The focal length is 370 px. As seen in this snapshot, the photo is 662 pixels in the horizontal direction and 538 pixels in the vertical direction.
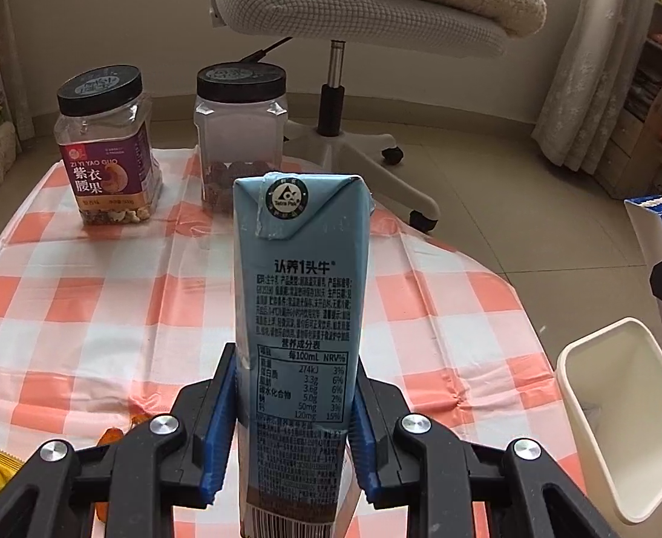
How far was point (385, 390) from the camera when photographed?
9.7 centimetres

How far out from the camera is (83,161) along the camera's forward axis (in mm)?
312

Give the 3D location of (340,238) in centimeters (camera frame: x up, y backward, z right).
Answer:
(0.7, -8.7, 0.2)

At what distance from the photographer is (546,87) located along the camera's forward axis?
1260 mm

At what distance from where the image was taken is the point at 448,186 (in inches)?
41.06

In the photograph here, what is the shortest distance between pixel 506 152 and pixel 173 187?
1297 millimetres

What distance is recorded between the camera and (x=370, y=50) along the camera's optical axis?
1.115 m

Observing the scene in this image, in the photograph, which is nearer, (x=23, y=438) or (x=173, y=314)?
(x=23, y=438)

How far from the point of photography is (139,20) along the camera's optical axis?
0.866 meters

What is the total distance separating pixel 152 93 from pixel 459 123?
1150mm

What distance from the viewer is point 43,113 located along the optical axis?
37.81 inches

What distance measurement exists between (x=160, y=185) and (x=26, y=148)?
1062 millimetres

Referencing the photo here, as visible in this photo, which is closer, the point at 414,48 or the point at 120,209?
the point at 120,209

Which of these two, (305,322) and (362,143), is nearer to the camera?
(305,322)

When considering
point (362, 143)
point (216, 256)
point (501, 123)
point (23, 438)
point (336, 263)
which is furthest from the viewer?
point (501, 123)

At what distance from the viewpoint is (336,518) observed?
9.3 centimetres

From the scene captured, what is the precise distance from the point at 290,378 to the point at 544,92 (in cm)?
170.0

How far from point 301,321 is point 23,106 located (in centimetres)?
138.6

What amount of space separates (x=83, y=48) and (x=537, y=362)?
1.402 meters

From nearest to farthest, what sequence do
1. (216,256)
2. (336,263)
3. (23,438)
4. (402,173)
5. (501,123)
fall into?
1. (336,263)
2. (23,438)
3. (216,256)
4. (402,173)
5. (501,123)

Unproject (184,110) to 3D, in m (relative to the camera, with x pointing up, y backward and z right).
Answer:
(0.552, -1.137, -0.495)

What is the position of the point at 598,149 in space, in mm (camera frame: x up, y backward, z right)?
(470, -1171, 1101)

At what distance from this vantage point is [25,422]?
20.9cm
